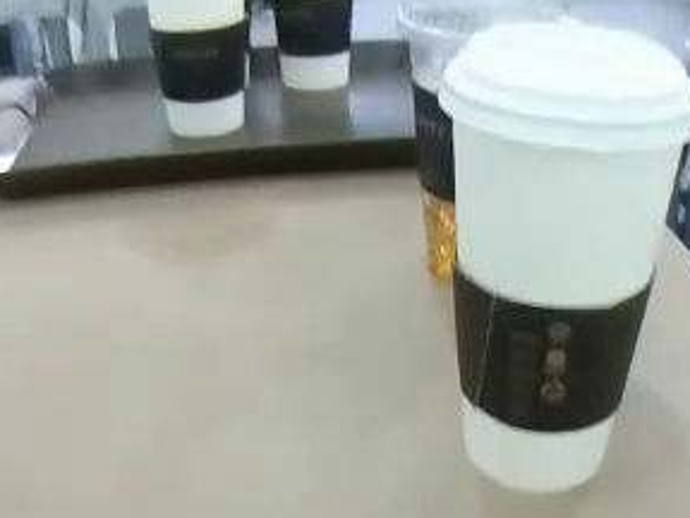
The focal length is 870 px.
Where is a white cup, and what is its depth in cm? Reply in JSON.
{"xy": [559, 253], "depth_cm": 28.1}
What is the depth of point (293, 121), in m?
0.702
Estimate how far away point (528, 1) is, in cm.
39.6
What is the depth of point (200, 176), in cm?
60.6
